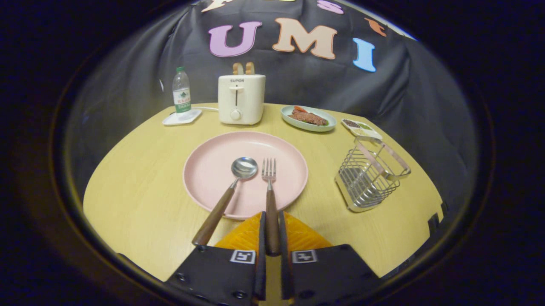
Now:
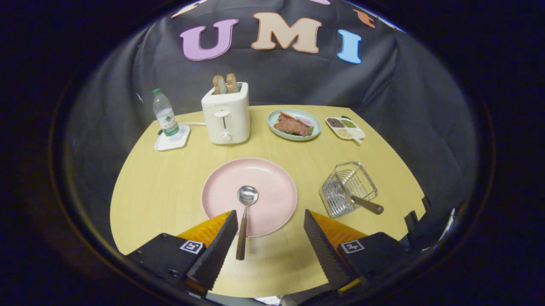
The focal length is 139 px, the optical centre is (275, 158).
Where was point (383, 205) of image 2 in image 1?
[408, 203]
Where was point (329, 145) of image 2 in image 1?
[344, 139]
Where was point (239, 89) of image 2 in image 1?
[256, 74]
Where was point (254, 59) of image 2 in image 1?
[275, 60]
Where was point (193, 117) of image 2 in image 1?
[207, 105]
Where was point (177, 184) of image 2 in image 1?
[170, 152]
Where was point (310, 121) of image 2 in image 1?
[324, 117]
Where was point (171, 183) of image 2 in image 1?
[164, 151]
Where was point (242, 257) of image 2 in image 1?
[202, 239]
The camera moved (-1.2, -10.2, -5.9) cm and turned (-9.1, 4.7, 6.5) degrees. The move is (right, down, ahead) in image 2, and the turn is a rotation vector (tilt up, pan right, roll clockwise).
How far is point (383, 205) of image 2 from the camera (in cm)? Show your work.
Same point in image 1: (408, 203)
Lens distortion: too large to triangulate
Estimated depth ≈ 28.6 cm
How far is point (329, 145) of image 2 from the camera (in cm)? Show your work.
Same point in image 1: (344, 139)
Lens distortion: too large to triangulate
Estimated depth ≈ 46.5 cm
